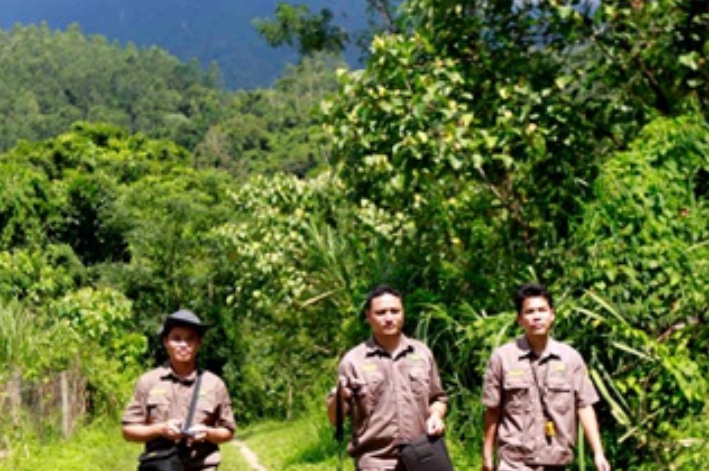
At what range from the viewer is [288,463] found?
14.7 metres

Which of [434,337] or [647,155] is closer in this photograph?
[647,155]

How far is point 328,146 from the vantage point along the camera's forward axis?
1153 centimetres

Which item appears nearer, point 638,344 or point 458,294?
point 638,344

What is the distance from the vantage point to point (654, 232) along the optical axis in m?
8.66

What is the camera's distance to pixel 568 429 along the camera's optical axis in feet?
18.4

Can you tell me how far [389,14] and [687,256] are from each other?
17253mm

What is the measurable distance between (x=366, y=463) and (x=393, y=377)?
1.70 feet

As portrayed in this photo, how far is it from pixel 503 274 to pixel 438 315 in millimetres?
821

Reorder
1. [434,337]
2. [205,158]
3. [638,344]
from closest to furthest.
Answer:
[638,344] → [434,337] → [205,158]

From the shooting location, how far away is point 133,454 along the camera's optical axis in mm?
17856

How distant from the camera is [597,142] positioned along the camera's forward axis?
1037 centimetres

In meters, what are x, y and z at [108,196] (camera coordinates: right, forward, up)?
(-8.40, 34.13, 1.32)

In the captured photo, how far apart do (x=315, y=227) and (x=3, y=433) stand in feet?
17.7

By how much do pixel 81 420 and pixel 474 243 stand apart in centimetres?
1025

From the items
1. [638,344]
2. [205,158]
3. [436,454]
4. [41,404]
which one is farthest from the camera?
[205,158]

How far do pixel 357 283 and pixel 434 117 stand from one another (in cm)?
447

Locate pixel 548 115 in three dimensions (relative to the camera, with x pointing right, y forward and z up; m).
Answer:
(1.95, 9.90, 1.20)

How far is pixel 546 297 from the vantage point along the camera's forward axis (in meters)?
5.65

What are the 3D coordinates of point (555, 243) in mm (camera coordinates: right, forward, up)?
(1993, 9727, -80)

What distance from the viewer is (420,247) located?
38.8 ft

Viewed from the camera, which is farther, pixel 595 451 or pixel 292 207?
pixel 292 207

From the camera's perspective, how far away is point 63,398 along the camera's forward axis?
1641cm
